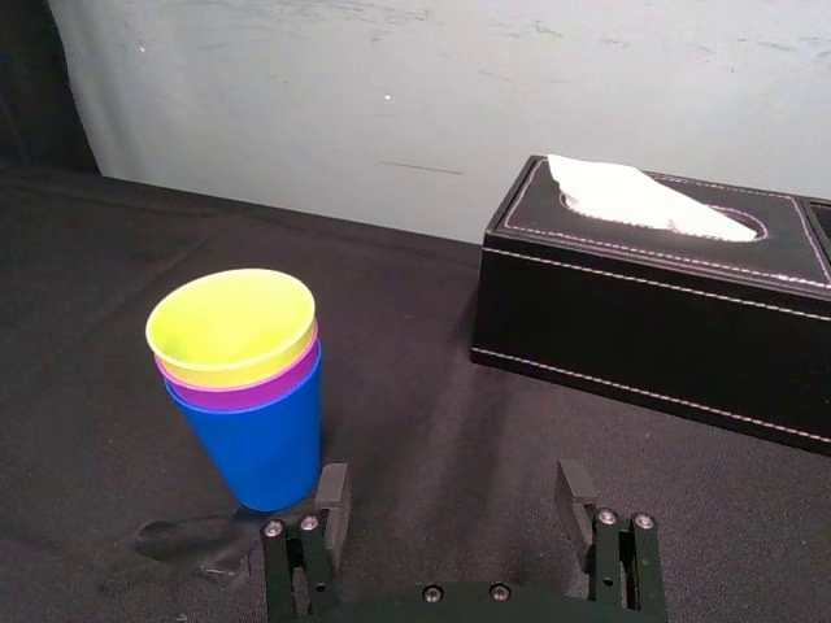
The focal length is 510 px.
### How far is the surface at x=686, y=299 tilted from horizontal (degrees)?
90 degrees

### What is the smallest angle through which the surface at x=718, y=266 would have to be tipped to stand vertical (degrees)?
90 degrees

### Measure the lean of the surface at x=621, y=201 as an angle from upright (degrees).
60 degrees

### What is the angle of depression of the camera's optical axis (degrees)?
37 degrees

